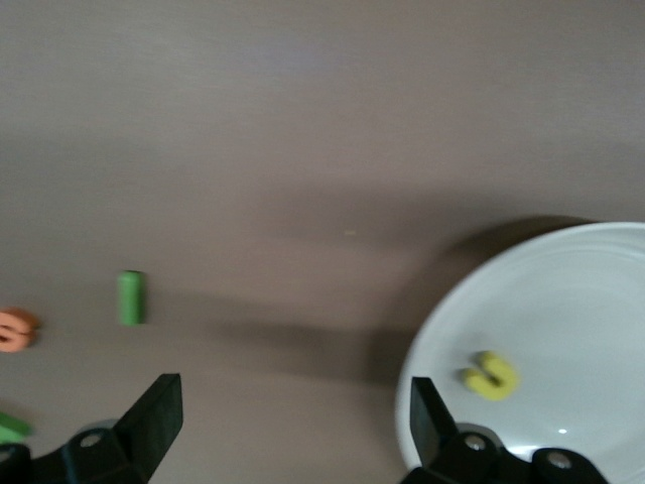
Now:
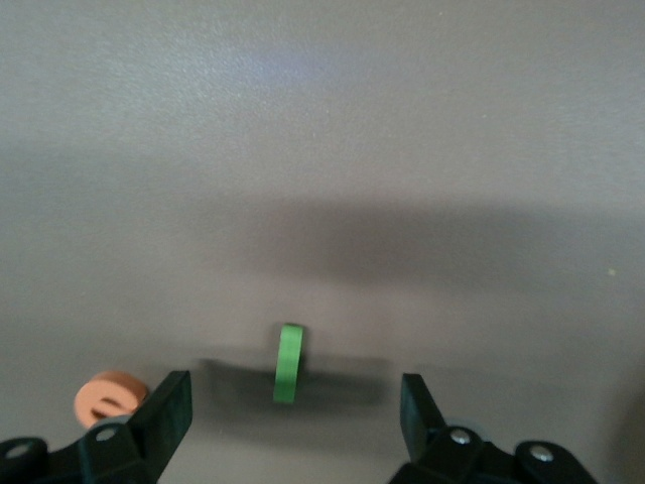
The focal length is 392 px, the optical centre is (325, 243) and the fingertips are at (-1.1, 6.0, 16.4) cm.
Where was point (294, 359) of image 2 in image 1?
[132, 294]
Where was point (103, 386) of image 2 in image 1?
[1, 317]
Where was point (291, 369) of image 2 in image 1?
[131, 301]
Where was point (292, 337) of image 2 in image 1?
[130, 279]
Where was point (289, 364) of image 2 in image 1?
[130, 298]
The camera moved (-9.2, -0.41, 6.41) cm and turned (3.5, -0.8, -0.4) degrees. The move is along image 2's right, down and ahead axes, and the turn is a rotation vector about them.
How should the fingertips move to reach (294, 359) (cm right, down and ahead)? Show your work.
Match in image 1: (132, 294)
Lens distortion: small
With the camera's turn undone = (132, 294) rotated by (-3.5, 0.8, 0.4) degrees = (136, 317)
Parallax in x = 136 - 294 = -158 px
Pixels from centre = 136 - 325 = -189 px
Depth = (focal length * move right - pixels from centre * move ahead) / parallax = (392 * (-9.2) - (-189) * 6.41) / (-158) = (-3606.4 - (-1211.49)) / (-158) = -2394.91 / (-158) = 15.2 cm
Right of the camera = (x - centre x) * depth / focal length = (294 - 325) * 15.2 / 392 = -1.2 cm
Down from the camera = (y - centre y) * depth / focal length = (359 - 243) * 15.2 / 392 = 4.5 cm
Offset = (right, down, depth) - fingertips = (-1.2, 4.5, 15.2) - (-1.1, 6.0, 16.4) = (-0.1, -1.5, -1.2) cm
Between the fingers? maybe
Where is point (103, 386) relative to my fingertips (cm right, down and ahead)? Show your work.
Match in image 1: (1, 317)
Lens distortion: small
With the camera's turn undone = (1, 317) rotated by (-3.5, 0.8, 0.4) degrees = (5, 339)
Parallax in x = 5 - 103 = -98 px
Pixels from centre = 5 - 325 = -320 px
Depth = (focal length * move right - pixels from centre * move ahead) / parallax = (392 * (-9.2) - (-320) * 6.41) / (-98) = (-3606.4 - (-2051.2)) / (-98) = -1555.2 / (-98) = 15.9 cm
Right of the camera = (x - centre x) * depth / focal length = (103 - 325) * 15.9 / 392 = -9.0 cm
Down from the camera = (y - centre y) * depth / focal length = (386 - 243) * 15.9 / 392 = 5.8 cm
Offset = (right, down, depth) - fingertips = (-9.0, 5.8, 15.9) - (-1.1, 6.0, 16.4) = (-7.9, -0.2, -0.5) cm
Between the fingers? no
